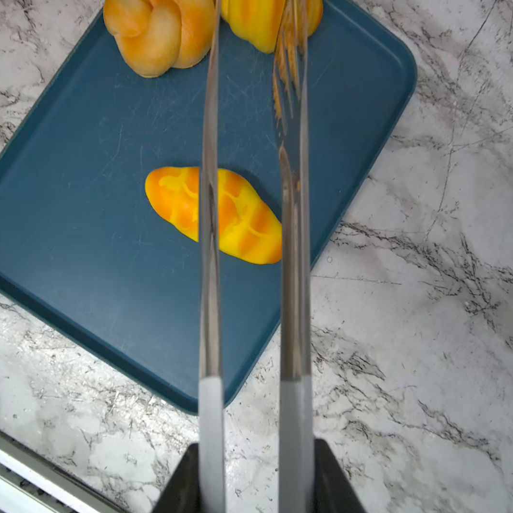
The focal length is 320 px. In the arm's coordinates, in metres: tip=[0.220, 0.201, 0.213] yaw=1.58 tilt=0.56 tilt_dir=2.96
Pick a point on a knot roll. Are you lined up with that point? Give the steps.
Knot roll: at (157, 33)
Where the gripper would land: (257, 464)
Gap right in the picture ≈ -0.066 m
Gap up in the picture ≈ 0.252 m
Picture right, in the arm's axes = (cos(yaw), sin(yaw)) = (cos(1.58), sin(1.58)) = (-0.009, 1.000)
Picture up, in the arm's axes = (-sin(yaw), cos(yaw)) = (-1.000, -0.009)
Move = gap right × picture right + gap up × picture up = -0.066 × (-0.009, 1.000) + 0.252 × (-1.000, -0.009) = (-0.251, -0.068) m
New position = tip + move = (0.220, 0.201) + (-0.251, -0.068) = (-0.031, 0.133) m
Length of the move = √((-0.251)² + (-0.068)²) = 0.260 m
Lined up (within 0.02 m)? 0.260 ≥ 0.02, so no
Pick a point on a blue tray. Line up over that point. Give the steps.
Blue tray: at (85, 249)
Where the gripper would land: (257, 464)
Gap right in the picture ≈ -0.129 m
Gap up in the picture ≈ 0.090 m
Picture right, in the arm's axes = (cos(yaw), sin(yaw)) = (cos(1.58), sin(1.58)) = (-0.009, 1.000)
Picture up, in the arm's axes = (-sin(yaw), cos(yaw)) = (-1.000, -0.009)
Move = gap right × picture right + gap up × picture up = -0.129 × (-0.009, 1.000) + 0.090 × (-1.000, -0.009) = (-0.089, -0.130) m
New position = tip + move = (0.220, 0.201) + (-0.089, -0.130) = (0.131, 0.071) m
Length of the move = √((-0.089)² + (-0.130)²) = 0.158 m
Lined up already (within 0.02 m)? 0.158 ≥ 0.02, so no
